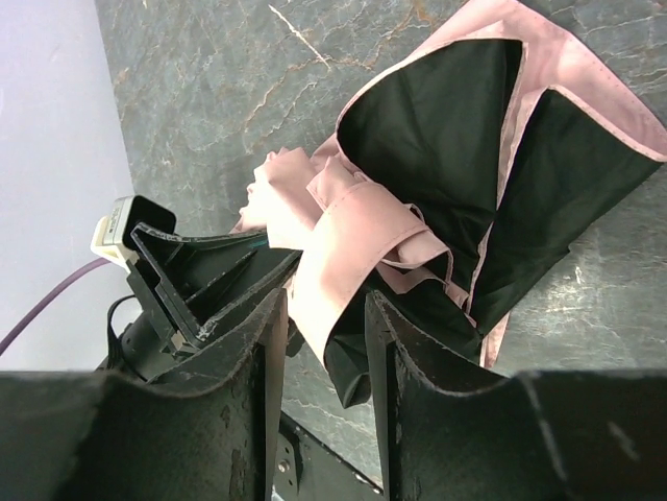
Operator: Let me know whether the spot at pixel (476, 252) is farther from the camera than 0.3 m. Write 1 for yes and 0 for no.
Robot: 0
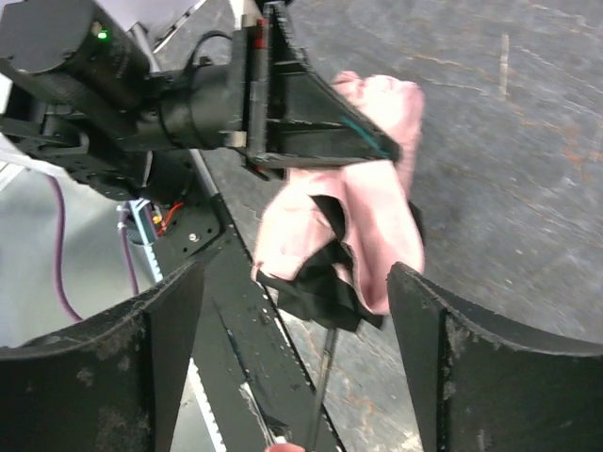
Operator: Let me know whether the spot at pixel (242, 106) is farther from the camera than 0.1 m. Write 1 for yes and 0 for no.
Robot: 1
